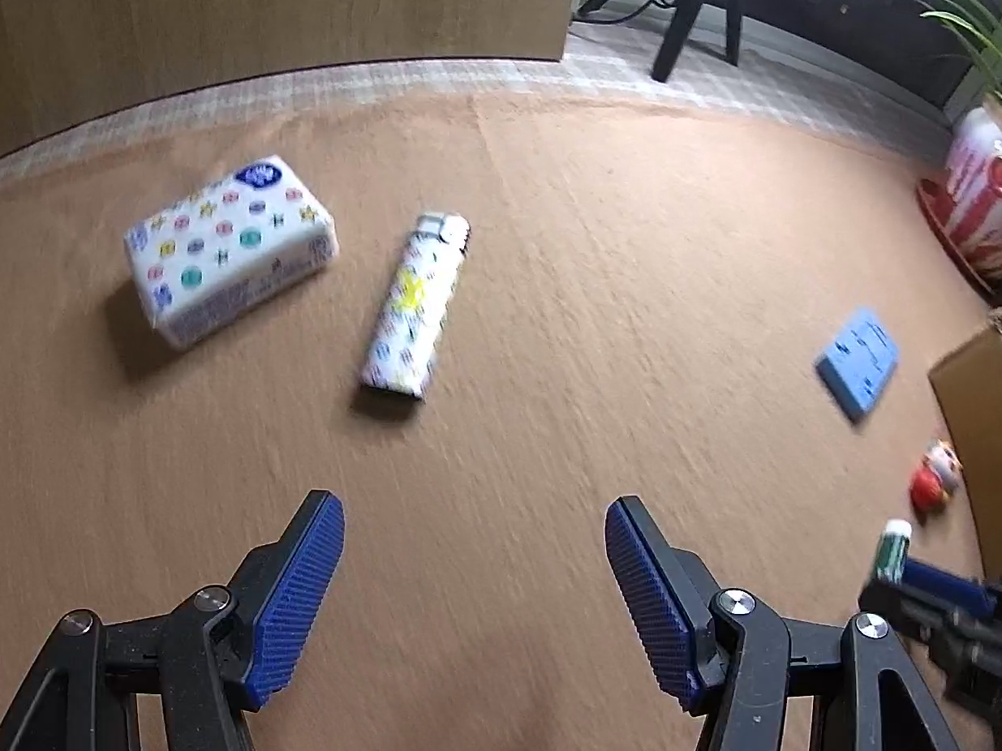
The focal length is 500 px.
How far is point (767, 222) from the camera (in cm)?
25.1
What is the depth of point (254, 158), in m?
0.22
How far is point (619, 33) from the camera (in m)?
0.35
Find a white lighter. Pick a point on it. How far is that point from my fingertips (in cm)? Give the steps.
Where the fingertips would meet: pixel (474, 497), depth ≈ 13.1 cm
White lighter: pixel (402, 350), depth ≈ 17.0 cm
Ahead = object depth − fingertip depth = 17.0 − 13.1 = 3.9 cm
Right of the fingertips ≈ -2.5 cm
Down from the fingertips ≈ -4.1 cm
Total distance = √(ahead² + right² + down²) = √(3.9² + (-2.5)² + (-4.1)²) = 6.2 cm
